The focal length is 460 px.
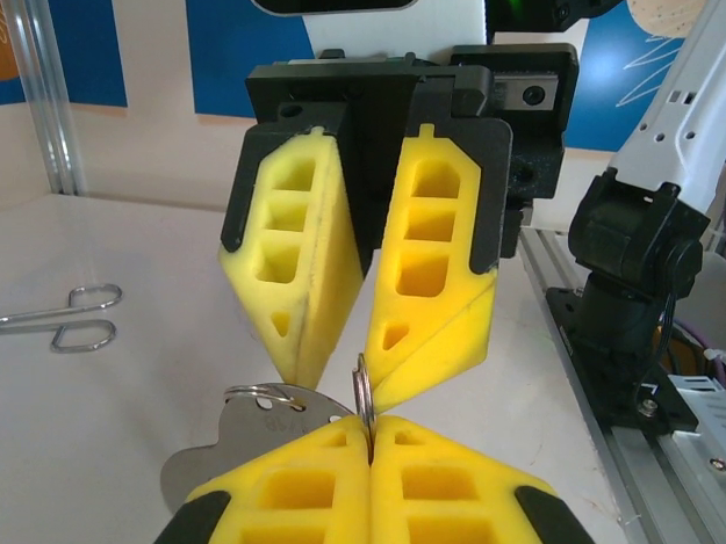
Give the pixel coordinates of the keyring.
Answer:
(363, 396)

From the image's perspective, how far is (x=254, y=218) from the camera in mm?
112

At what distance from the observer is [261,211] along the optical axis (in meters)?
0.11

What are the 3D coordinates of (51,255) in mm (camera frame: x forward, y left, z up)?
(512, 351, 18)

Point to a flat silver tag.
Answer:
(215,459)

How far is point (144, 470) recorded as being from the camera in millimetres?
269

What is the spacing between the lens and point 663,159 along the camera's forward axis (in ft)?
1.04

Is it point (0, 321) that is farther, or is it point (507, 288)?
point (507, 288)

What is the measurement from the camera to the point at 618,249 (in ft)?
1.11

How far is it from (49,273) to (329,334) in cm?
48.1

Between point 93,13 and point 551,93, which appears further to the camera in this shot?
point 93,13

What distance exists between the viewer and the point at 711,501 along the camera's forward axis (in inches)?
10.80

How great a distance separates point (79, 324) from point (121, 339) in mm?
47

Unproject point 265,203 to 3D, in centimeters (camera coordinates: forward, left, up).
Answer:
(11.4, 2.4, 1.7)

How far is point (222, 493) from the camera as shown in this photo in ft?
0.21

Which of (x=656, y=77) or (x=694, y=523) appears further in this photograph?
(x=656, y=77)

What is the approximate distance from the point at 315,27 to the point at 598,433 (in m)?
0.32

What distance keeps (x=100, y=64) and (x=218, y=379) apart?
23.60 inches

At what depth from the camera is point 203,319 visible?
16.39 inches
